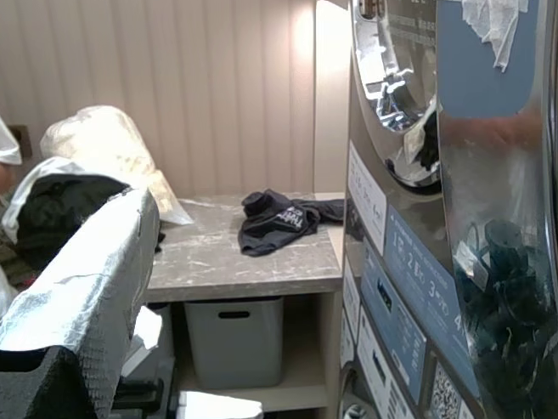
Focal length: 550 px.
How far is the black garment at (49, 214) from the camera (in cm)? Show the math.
True span ≈ 21.6 cm
Endpoints: (14, 249), (90, 176)
Span in pixels = sqrt((90 - 14)^2 + (249 - 176)^2) = 105 px
Distance = focal length * true span / span in pixels = 550 * 21.6 / 105 = 113.1 cm
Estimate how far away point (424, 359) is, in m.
0.656
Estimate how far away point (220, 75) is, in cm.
147.0
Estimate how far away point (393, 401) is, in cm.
77.6
